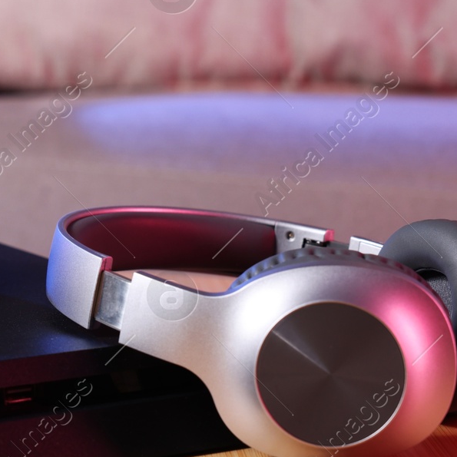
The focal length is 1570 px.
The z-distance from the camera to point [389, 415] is 52cm.
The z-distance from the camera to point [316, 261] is 52cm.
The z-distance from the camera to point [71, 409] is 54cm.
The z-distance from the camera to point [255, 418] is 52cm.
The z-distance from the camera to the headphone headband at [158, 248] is 65cm.
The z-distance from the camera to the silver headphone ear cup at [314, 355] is 52cm.
